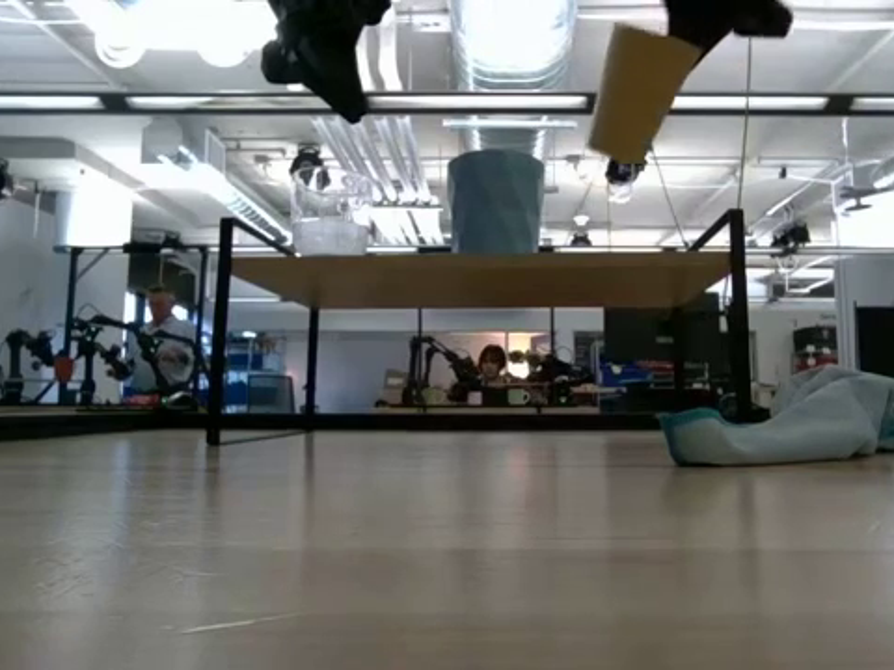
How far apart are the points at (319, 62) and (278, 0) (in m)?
0.061
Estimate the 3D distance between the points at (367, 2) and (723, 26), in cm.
32.7
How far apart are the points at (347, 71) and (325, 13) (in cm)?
4.9
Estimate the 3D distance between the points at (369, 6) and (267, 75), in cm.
12.3
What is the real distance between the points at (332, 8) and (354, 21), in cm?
2.0
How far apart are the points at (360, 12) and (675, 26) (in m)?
0.298
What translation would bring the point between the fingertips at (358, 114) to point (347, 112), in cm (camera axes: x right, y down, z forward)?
-1.1, -0.2, 0.1
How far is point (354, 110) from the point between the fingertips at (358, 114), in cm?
1.2
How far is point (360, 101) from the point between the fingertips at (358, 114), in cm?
1.4
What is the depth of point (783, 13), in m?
0.559
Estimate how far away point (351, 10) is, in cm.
52.6
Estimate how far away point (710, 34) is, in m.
0.545
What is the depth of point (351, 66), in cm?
54.5
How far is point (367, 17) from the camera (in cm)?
59.9
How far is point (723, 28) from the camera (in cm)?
54.2
